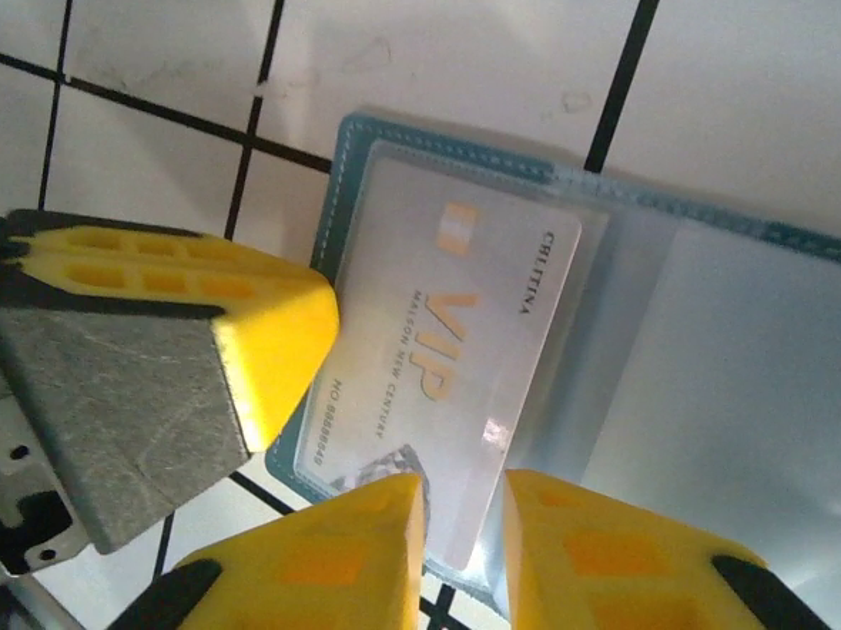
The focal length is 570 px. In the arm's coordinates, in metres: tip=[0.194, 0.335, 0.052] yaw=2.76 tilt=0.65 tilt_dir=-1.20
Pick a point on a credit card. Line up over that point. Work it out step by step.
Credit card: pixel (453, 270)
Spot straight below the gripper: (529, 450)
Gap right in the image ~ -0.017 m
Gap up in the image ~ 0.039 m
Image right, in the arm's axes = (cos(yaw), sin(yaw)) = (cos(2.76), sin(2.76)) = (-0.928, 0.372)
Image up, in the arm's axes = (-sin(yaw), cos(yaw)) = (-0.372, -0.928)
Move = gap right * image right + gap up * image up = -0.017 * (-0.928, 0.372) + 0.039 * (-0.372, -0.928) = (0.001, -0.043) m
Goal = tip + move = (0.194, 0.335) + (0.001, -0.043) = (0.195, 0.292) m
Length of the move = sqrt(0.001**2 + (-0.043)**2) = 0.043 m
Lined up to begin with (within 0.02 m)? 0.043 >= 0.02, so no
